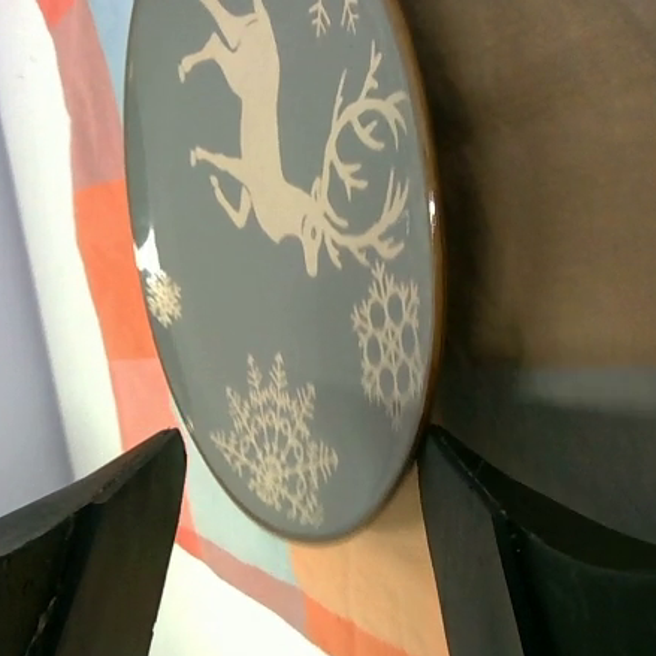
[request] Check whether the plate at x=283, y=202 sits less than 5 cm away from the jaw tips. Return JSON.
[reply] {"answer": false}
